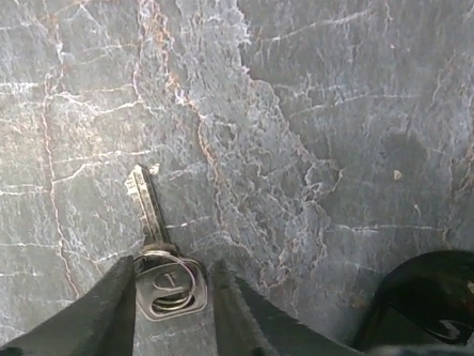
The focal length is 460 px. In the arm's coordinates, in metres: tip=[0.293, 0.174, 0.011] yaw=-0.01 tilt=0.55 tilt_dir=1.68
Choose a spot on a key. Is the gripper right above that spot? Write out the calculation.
Key: pixel (172, 284)
Going straight down, the gripper lands at: (173, 261)
Offset right in the picture ≈ -0.001 m
Offset up in the picture ≈ -0.009 m
Picture right, in the arm's axes = (cos(yaw), sin(yaw)) = (cos(-0.01), sin(-0.01)) = (1.000, -0.010)
Picture up, in the arm's axes = (-sin(yaw), cos(yaw)) = (0.010, 1.000)
Move = offset right × picture right + offset up × picture up = -0.001 × (1.000, -0.010) + (-0.009) × (0.010, 1.000) = (-0.001, -0.009) m
Goal = tip + move = (0.293, 0.174) + (-0.001, -0.009) = (0.292, 0.165) m
Distance to move = √((-0.001)² + (-0.009)²) = 0.009 m
Lined up (within 0.02 m)? 0.009 < 0.02, so yes
